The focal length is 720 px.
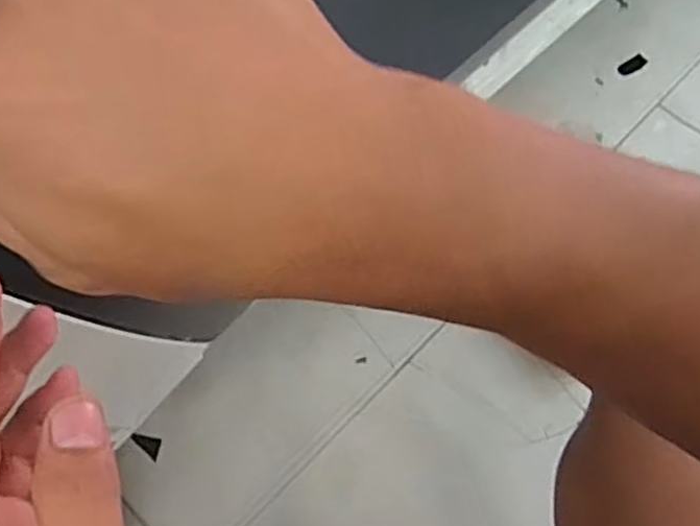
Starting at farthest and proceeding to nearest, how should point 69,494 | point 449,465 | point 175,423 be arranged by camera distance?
1. point 175,423
2. point 449,465
3. point 69,494

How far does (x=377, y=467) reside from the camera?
2.638ft

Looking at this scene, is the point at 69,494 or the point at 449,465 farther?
the point at 449,465

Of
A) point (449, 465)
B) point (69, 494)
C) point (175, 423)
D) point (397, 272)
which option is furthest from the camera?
point (175, 423)

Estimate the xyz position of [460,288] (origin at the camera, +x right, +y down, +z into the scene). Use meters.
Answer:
(0.026, 0.006, 0.168)

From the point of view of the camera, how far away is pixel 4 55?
0.141 metres

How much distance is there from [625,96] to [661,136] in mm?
91

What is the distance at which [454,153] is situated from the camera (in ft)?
0.548

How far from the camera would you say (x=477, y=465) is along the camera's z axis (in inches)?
30.69

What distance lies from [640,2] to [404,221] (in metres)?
1.135

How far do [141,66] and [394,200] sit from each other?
0.192ft

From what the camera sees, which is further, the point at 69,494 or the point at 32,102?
the point at 69,494

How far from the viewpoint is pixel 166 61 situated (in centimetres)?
14.7

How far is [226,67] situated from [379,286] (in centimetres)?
5.8

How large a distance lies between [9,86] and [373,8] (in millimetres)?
799

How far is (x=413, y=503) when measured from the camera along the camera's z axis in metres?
0.791

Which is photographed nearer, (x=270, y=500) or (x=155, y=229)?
(x=155, y=229)

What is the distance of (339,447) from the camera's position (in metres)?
0.812

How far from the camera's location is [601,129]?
1042 mm

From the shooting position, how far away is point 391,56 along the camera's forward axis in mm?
887

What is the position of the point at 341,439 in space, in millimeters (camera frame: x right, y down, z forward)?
(-8, 196, 813)

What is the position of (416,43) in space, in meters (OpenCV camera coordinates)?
(0.081, -0.263, 0.857)

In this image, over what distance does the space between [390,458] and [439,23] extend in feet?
1.637
